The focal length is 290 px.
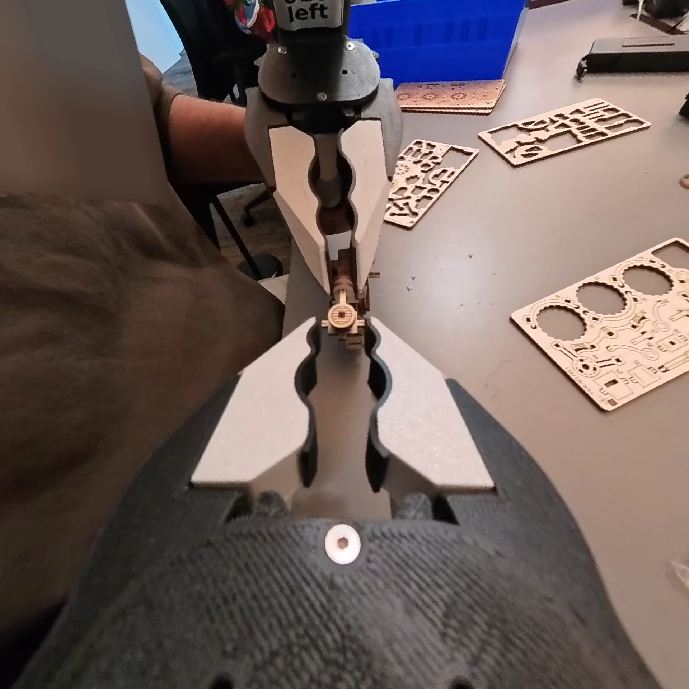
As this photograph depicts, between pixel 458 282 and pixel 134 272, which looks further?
pixel 458 282

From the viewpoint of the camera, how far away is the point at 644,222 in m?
0.27

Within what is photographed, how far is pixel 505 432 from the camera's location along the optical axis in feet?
0.25

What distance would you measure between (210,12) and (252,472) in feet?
4.27

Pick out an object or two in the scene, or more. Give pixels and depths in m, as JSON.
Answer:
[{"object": "blue bin", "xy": [440, 33], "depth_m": 0.429}, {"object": "round disc", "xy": [341, 316], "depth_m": 0.146}]

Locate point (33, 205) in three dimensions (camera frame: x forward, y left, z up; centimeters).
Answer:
(15.3, 16.4, 7.4)

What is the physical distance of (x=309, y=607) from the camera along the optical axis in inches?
1.69

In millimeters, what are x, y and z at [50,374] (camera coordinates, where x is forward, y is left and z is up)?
(145, 147, -15)

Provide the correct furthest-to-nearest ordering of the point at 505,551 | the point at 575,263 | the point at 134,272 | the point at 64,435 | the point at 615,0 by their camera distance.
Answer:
1. the point at 615,0
2. the point at 575,263
3. the point at 134,272
4. the point at 64,435
5. the point at 505,551

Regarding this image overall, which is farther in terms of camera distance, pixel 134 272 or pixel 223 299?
pixel 223 299

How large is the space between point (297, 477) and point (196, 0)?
4.478 feet

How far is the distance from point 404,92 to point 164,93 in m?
0.37

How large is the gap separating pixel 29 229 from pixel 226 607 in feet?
0.67

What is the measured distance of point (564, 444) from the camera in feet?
0.60

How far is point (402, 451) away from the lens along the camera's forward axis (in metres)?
0.07

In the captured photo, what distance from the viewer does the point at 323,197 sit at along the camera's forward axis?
21.4cm

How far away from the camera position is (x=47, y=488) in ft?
0.45

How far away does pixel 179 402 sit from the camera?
0.20 m
